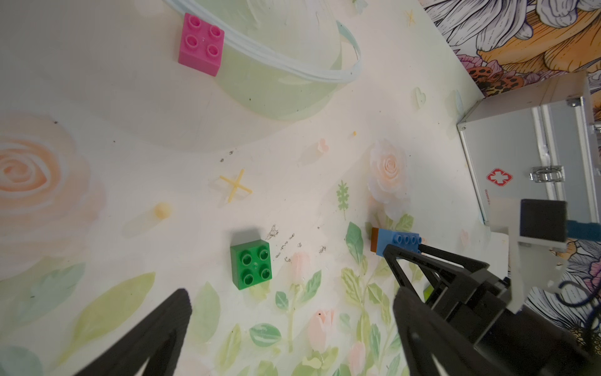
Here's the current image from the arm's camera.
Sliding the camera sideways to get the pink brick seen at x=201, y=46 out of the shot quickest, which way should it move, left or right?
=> right
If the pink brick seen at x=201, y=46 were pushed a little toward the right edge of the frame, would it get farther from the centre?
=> no
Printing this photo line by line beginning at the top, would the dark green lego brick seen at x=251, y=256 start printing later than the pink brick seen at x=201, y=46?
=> yes
